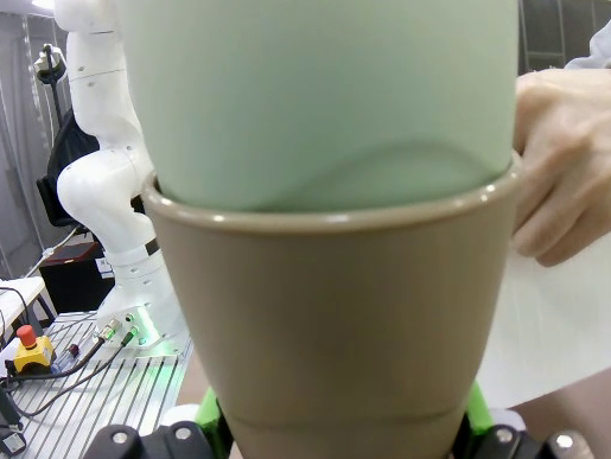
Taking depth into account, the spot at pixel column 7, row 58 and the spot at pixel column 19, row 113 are 58.0 centimetres apart.
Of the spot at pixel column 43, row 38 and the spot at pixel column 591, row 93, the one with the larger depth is the spot at pixel column 43, row 38.
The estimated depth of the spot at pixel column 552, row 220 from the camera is 17.6 centimetres.
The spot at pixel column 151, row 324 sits 79.5 centimetres from the camera.
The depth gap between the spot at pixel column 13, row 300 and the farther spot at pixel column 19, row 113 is 260.3 centimetres.
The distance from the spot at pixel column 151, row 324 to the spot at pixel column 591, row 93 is 81.1 centimetres.
